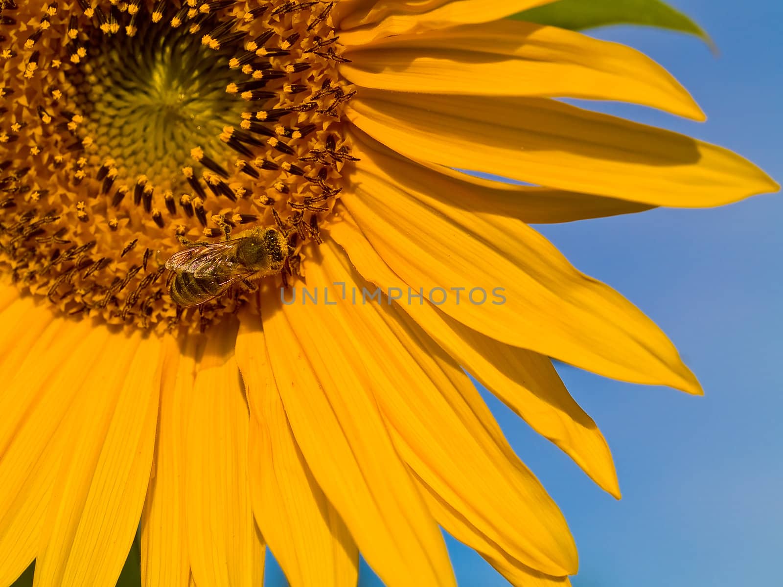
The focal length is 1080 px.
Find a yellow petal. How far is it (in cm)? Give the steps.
Location: (559, 146)
Endpoints: (346, 109), (775, 187)
Apparent size = sqrt((775 - 346)^2 + (187 - 109)^2) = 436 px
True size ≈ 4.2 cm
Depth = focal length * true size / apparent size = 1080 * 4.2 / 436 = 10.4 cm
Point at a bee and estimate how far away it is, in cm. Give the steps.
Location: (225, 264)
Endpoints: (169, 287), (287, 242)
Apparent size = sqrt((287 - 169)^2 + (287 - 242)^2) = 126 px
True size ≈ 1.4 cm
Depth = focal length * true size / apparent size = 1080 * 1.4 / 126 = 12.0 cm
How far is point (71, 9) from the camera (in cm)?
12.6
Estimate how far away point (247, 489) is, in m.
0.120
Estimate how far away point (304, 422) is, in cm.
11.7
